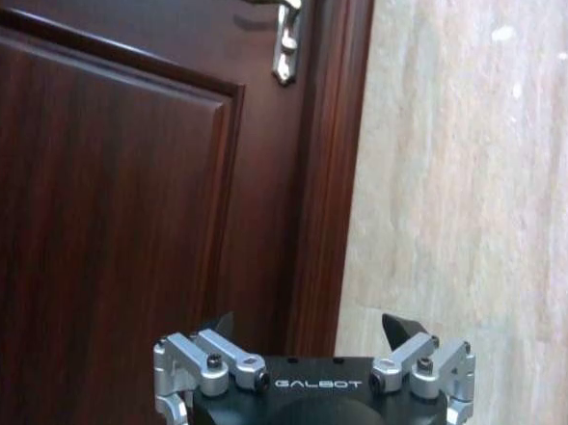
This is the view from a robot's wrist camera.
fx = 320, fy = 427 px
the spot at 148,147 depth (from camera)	54 cm
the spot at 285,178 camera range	59 cm
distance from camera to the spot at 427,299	52 cm
